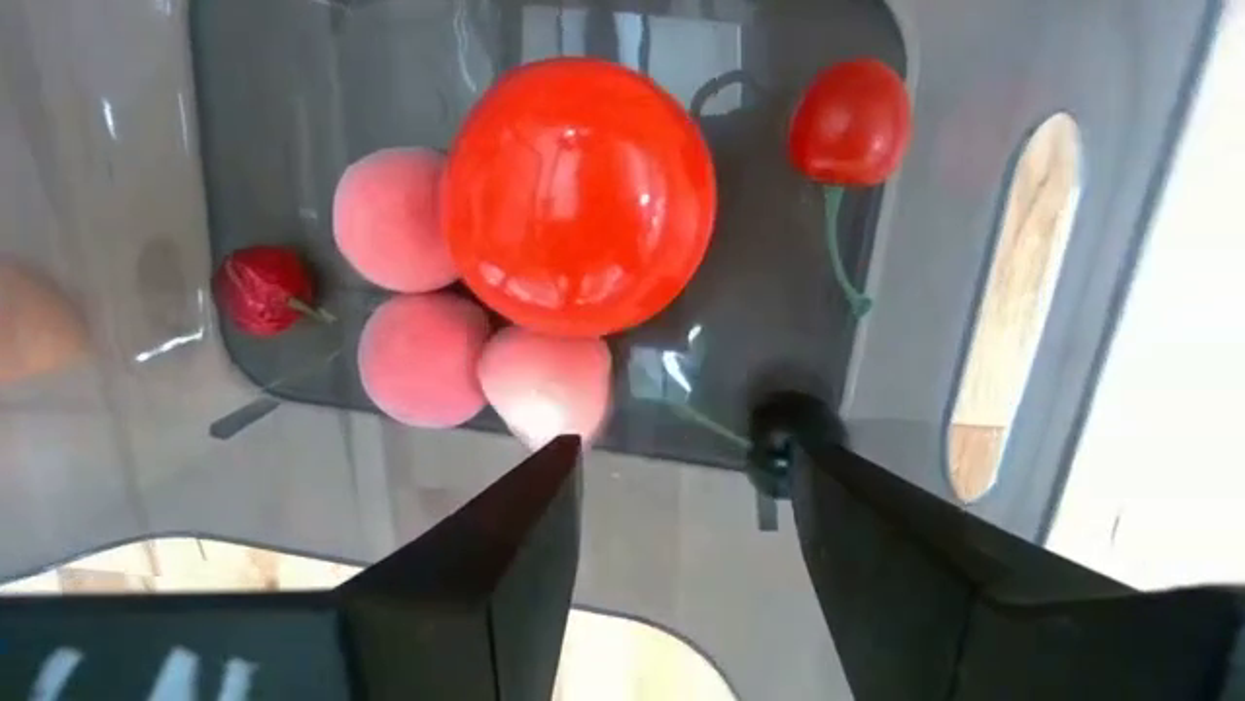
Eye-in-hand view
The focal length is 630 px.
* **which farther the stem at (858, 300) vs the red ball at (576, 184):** the stem
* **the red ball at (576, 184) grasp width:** 5.1 centimeters
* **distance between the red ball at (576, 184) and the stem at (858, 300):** 7.9 centimeters
